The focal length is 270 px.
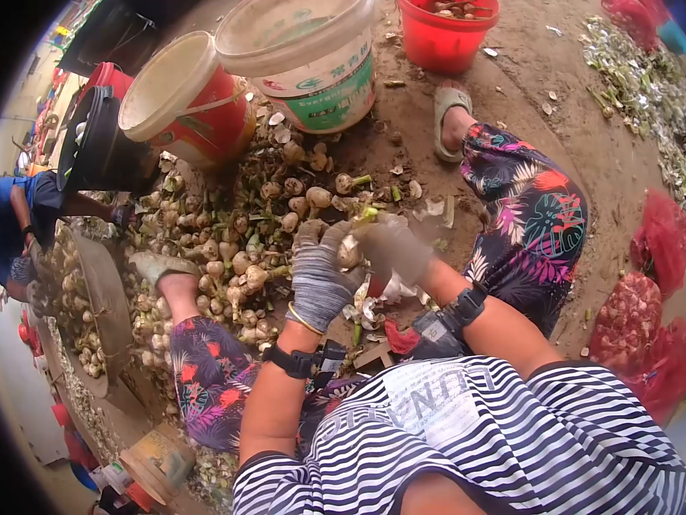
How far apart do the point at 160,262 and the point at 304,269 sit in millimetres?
540

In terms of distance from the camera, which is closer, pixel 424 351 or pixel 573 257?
pixel 573 257

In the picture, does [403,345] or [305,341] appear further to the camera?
[403,345]

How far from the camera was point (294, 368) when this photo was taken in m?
0.311

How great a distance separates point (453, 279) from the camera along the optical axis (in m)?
0.308

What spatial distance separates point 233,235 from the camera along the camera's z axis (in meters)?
0.685

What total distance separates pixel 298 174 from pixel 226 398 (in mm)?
557

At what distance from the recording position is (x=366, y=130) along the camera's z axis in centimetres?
64.0

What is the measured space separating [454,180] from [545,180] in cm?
38.3

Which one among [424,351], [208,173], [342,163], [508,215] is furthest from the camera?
[208,173]

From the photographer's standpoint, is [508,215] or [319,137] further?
[319,137]

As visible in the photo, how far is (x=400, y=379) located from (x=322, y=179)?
0.525 metres

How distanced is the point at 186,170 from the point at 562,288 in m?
1.061

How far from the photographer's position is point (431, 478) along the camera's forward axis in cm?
12.5

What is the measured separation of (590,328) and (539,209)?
70.5cm

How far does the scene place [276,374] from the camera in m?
0.304

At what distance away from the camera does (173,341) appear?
49.7 centimetres

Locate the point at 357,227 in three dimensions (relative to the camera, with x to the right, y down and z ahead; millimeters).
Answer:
(21, -41, 367)

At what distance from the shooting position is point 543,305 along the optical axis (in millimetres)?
261

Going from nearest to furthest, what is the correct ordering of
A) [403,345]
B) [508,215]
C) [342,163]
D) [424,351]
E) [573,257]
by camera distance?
[573,257] < [508,215] < [424,351] < [403,345] < [342,163]

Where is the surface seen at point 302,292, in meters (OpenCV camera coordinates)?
(-0.052, 0.044, 0.338)

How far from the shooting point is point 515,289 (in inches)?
11.25

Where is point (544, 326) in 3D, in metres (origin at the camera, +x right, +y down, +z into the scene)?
(0.270, 0.094, 0.272)
